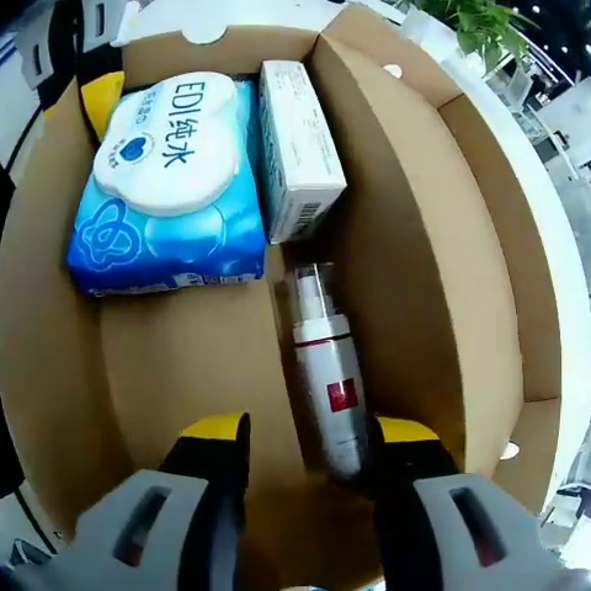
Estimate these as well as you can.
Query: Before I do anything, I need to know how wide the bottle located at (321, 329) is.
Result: 1.1 inches.
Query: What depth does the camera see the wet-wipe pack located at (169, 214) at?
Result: 3.7 inches.
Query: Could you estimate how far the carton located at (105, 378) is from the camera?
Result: 4.6 inches.
